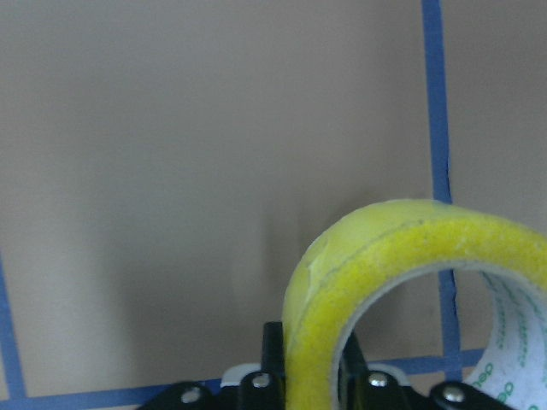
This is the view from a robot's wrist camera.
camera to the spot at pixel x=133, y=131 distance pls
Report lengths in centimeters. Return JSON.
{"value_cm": 20.1}
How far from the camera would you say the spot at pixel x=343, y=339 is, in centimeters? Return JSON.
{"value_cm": 12.5}
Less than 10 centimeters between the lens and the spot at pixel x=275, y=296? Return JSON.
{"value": false}
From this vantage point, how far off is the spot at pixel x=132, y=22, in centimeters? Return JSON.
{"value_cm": 19.6}
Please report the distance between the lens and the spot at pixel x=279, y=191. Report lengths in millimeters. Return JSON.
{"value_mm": 206}
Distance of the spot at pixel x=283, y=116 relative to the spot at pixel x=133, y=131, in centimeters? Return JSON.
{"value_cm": 7.6}
